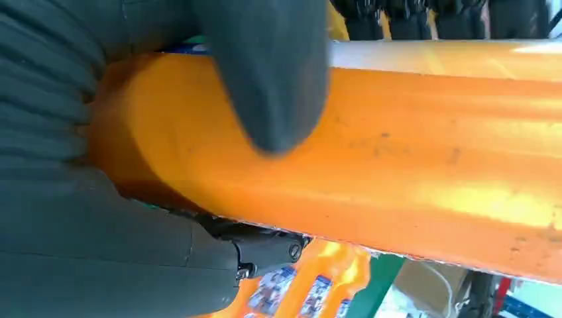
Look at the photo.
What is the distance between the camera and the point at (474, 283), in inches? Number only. 25.4
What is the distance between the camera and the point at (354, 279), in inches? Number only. 15.7
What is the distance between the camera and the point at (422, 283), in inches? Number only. 26.8
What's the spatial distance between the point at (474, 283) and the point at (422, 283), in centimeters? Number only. 10.8
